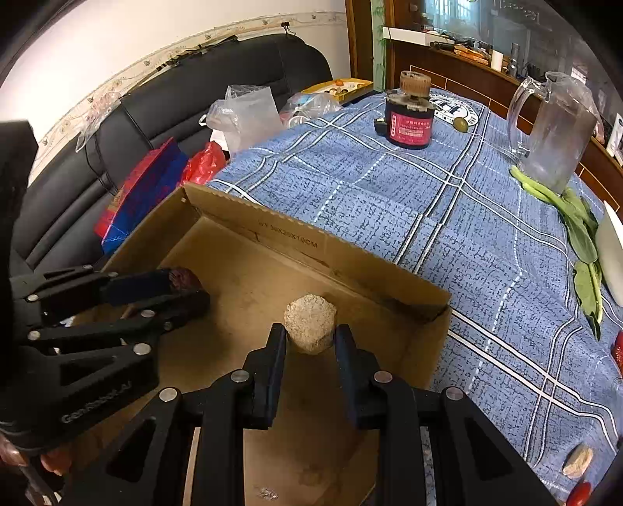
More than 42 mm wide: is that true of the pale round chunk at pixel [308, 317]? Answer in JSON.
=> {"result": false}
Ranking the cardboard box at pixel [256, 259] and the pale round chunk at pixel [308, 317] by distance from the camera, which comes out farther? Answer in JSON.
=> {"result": "cardboard box"}
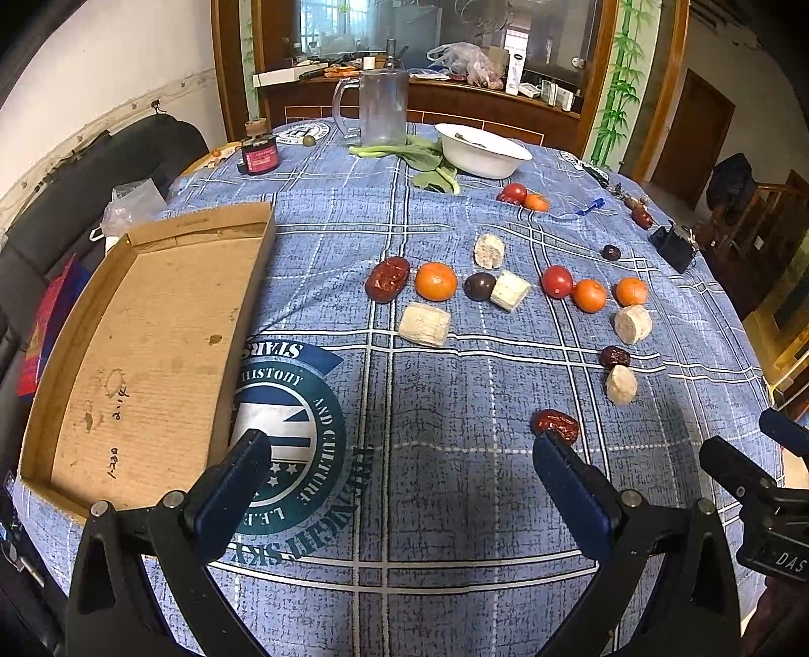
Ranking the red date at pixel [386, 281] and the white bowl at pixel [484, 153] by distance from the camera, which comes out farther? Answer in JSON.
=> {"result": "white bowl"}
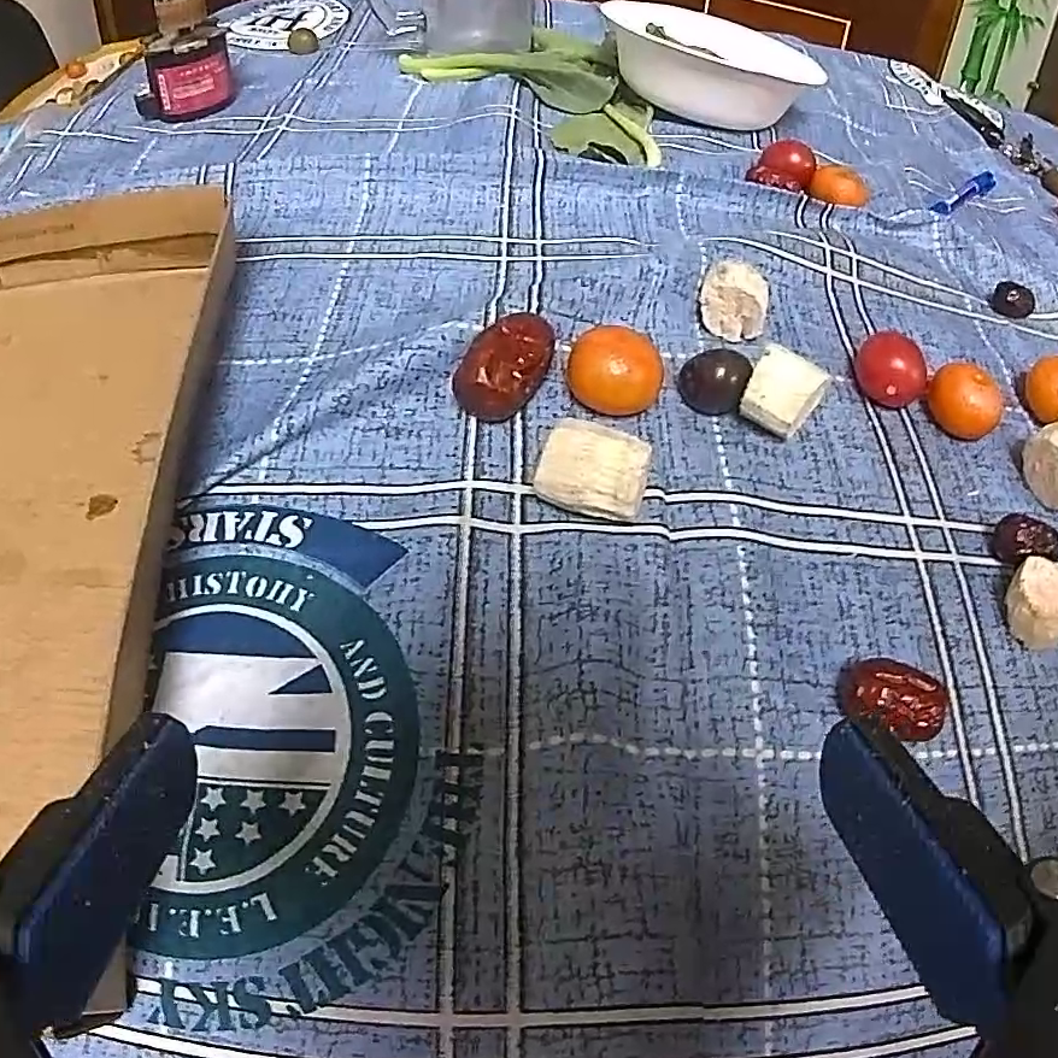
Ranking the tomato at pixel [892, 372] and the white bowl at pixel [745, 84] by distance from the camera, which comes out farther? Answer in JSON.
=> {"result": "white bowl"}
